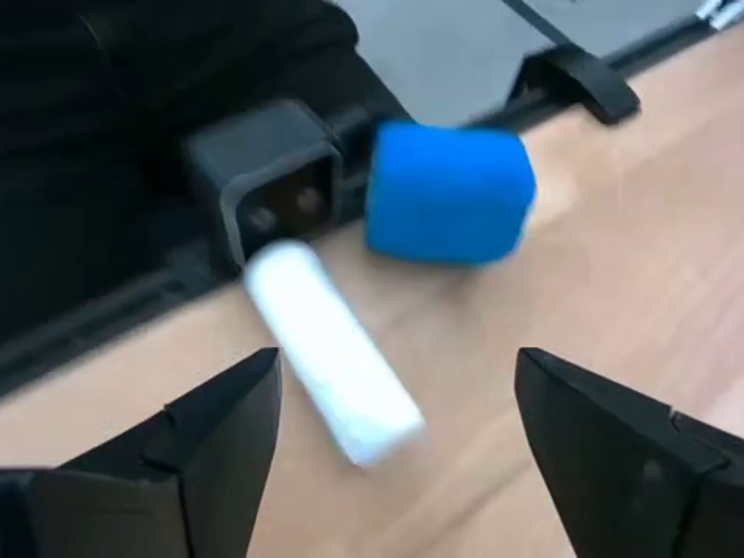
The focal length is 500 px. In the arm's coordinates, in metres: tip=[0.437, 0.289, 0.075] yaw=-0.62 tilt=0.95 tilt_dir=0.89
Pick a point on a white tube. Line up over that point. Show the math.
White tube: pixel (365, 403)
Spot straight below the gripper: (372, 423)
Gap right in the picture ≈ -0.003 m
Gap up in the picture ≈ 0.005 m
Picture right, in the arm's axes = (cos(yaw), sin(yaw)) = (cos(-0.62), sin(-0.62)) = (0.814, -0.581)
Picture up, in the arm's axes = (-sin(yaw), cos(yaw)) = (0.581, 0.814)
Move = gap right * picture right + gap up * picture up = -0.003 * (0.814, -0.581) + 0.005 * (0.581, 0.814) = (0.000, 0.006) m
Target = tip + move = (0.437, 0.289) + (0.000, 0.006) = (0.437, 0.295) m
Distance to move = sqrt(0.000^2 + 0.006^2) = 0.006 m
Lined up already (within 0.02 m)? 0.006 < 0.02, so yes
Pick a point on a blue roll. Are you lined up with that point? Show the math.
Blue roll: pixel (450, 196)
Spot straight below the gripper: (372, 423)
Gap right in the picture ≈ 0.027 m
Gap up in the picture ≈ 0.077 m
Picture right, in the arm's axes = (cos(yaw), sin(yaw)) = (cos(-0.62), sin(-0.62)) = (0.814, -0.581)
Picture up, in the arm's axes = (-sin(yaw), cos(yaw)) = (0.581, 0.814)
Move = gap right * picture right + gap up * picture up = 0.027 * (0.814, -0.581) + 0.077 * (0.581, 0.814) = (0.067, 0.047) m
Target = tip + move = (0.437, 0.289) + (0.067, 0.047) = (0.504, 0.336) m
Distance to move = sqrt(0.067^2 + 0.047^2) = 0.082 m
Lined up (within 0.02 m)? 0.082 >= 0.02, so no
